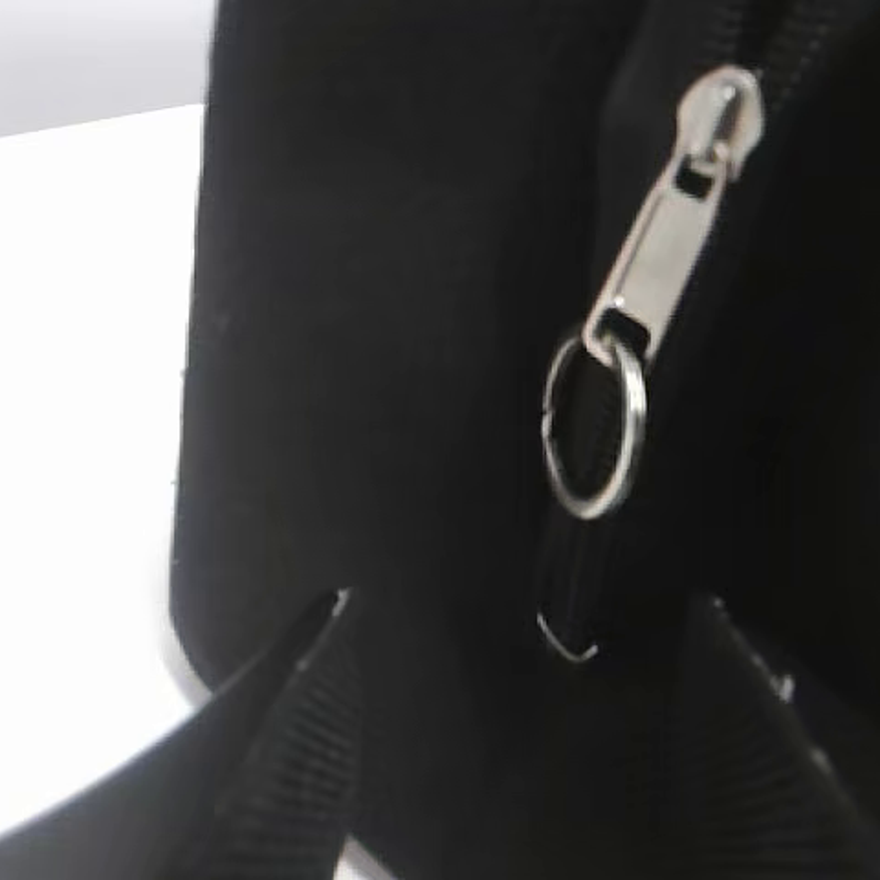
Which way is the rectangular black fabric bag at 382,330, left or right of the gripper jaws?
left
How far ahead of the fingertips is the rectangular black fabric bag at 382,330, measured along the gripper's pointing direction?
0.032 m
